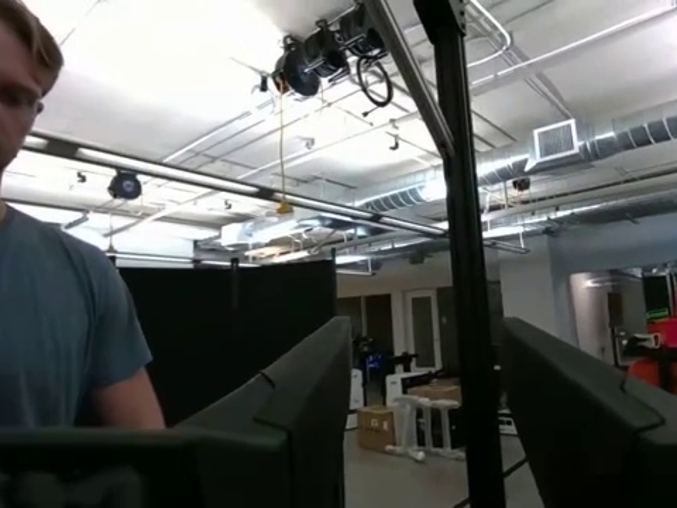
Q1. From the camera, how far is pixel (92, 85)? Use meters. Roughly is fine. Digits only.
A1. 3.2

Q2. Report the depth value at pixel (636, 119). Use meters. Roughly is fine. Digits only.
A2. 3.1

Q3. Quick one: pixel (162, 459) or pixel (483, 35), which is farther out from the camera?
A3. pixel (483, 35)

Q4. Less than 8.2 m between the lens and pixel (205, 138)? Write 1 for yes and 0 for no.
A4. 1

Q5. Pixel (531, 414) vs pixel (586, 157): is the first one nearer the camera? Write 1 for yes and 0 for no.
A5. 1

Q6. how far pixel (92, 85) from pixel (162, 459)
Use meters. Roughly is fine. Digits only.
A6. 3.7

